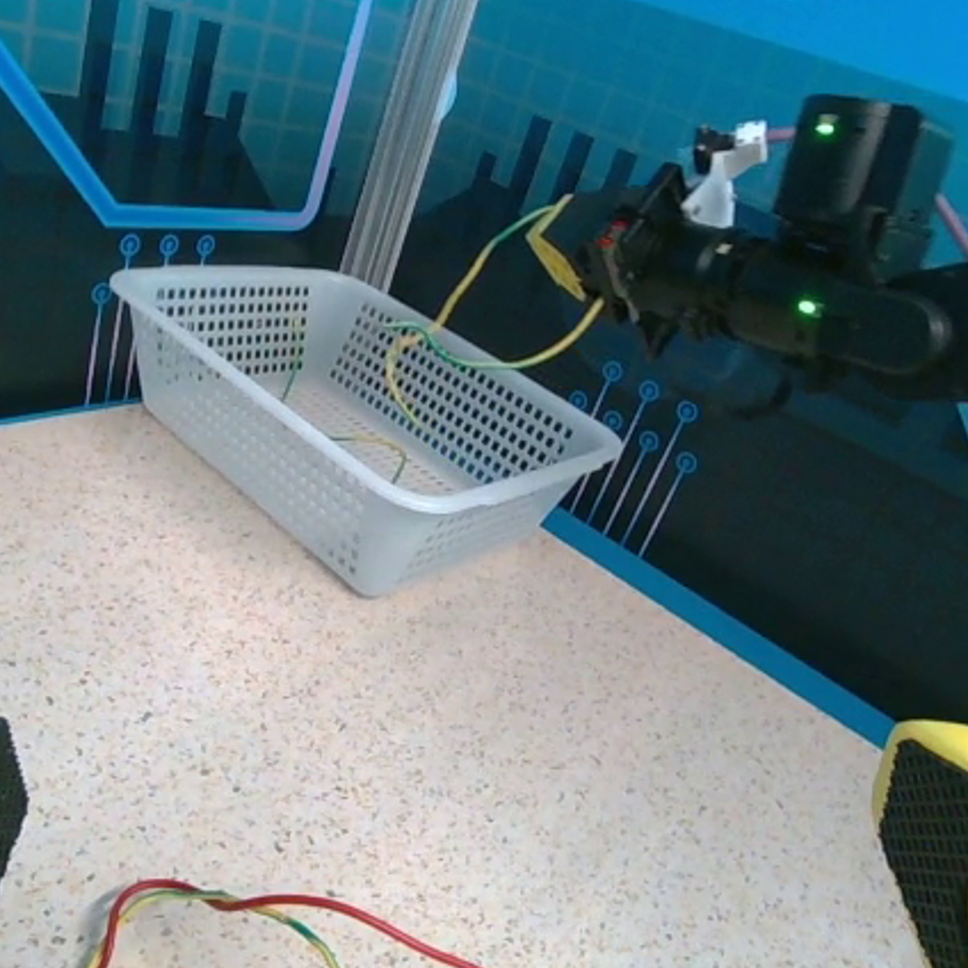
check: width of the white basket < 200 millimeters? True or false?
false
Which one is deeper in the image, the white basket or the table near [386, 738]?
The white basket, it's more distant.
